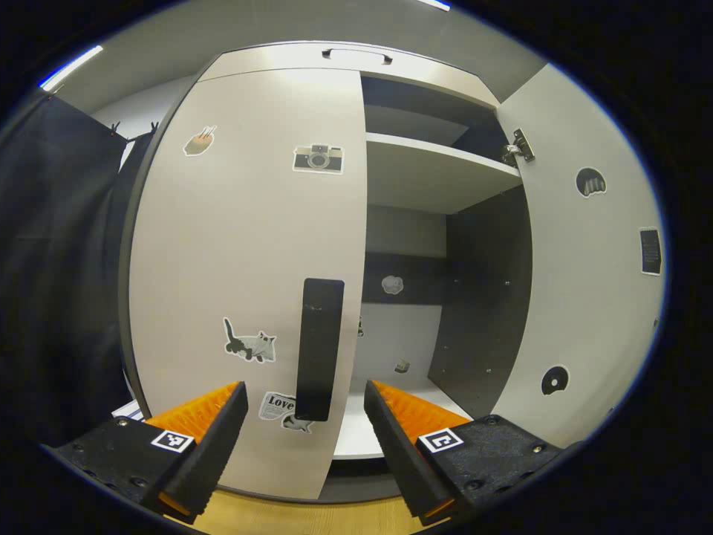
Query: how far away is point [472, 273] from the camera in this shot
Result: 42.0 centimeters
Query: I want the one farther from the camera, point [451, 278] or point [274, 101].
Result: point [451, 278]
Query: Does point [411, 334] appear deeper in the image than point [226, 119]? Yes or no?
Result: yes
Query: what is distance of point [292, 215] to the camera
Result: 20.1 centimeters
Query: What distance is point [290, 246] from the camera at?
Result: 20.0 centimeters
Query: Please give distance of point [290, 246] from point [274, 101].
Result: 20.8 centimeters
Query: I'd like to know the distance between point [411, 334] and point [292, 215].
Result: 43.4 centimeters
